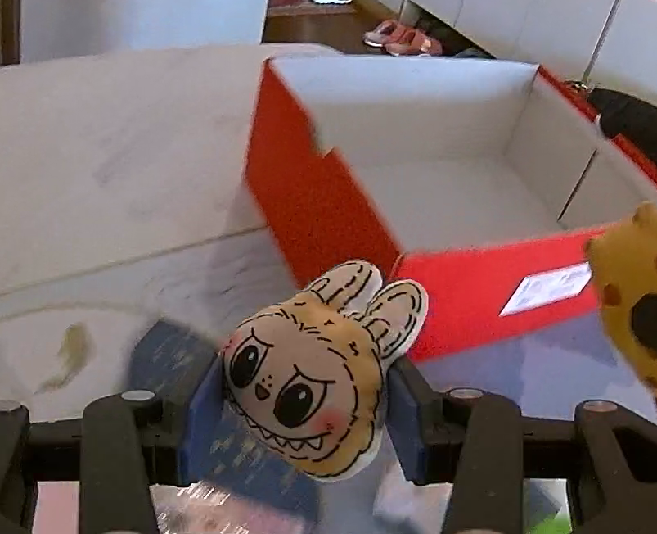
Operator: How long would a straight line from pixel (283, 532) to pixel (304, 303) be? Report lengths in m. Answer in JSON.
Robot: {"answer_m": 0.164}
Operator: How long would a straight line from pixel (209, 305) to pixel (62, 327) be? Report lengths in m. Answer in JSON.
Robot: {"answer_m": 0.096}
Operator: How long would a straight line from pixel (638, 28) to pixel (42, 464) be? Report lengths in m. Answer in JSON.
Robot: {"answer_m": 2.140}
